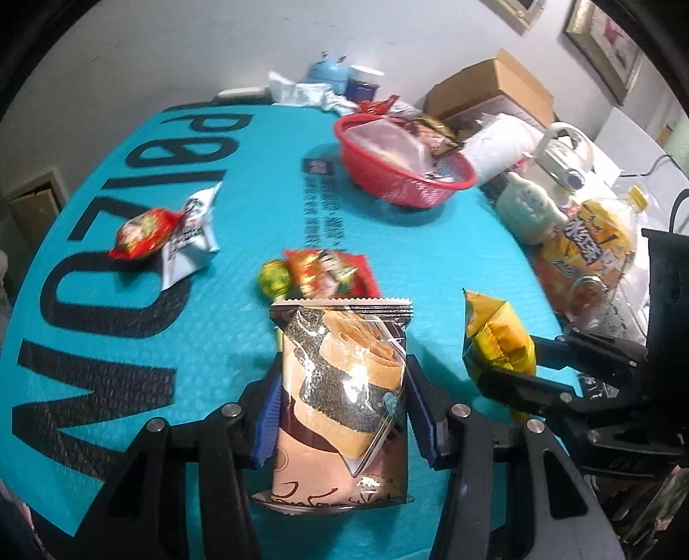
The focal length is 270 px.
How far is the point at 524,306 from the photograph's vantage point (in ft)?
0.784

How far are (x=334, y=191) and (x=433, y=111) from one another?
44.2 cm

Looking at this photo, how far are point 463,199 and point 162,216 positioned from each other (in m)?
0.357

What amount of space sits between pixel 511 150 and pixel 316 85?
370mm

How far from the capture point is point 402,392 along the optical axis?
0.105 m

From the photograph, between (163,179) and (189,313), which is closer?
(189,313)

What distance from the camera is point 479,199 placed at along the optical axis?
1.105ft

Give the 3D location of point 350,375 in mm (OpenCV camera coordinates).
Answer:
(3, 35, 105)

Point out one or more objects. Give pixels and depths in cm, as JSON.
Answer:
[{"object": "teal tabletop", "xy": [241, 206], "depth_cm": 23.1}, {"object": "striped wafer-roll packet", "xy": [339, 387], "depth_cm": 10.3}]

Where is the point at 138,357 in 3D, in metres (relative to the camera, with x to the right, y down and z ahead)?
(-0.138, 0.045, 0.135)

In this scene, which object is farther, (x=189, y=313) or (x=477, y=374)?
(x=189, y=313)

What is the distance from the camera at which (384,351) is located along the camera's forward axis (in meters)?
0.112

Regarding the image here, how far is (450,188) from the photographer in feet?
0.752

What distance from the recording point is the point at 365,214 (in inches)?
10.36

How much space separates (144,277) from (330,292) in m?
0.152

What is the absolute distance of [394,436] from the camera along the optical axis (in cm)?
9.6

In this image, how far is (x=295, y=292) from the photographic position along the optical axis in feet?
0.563
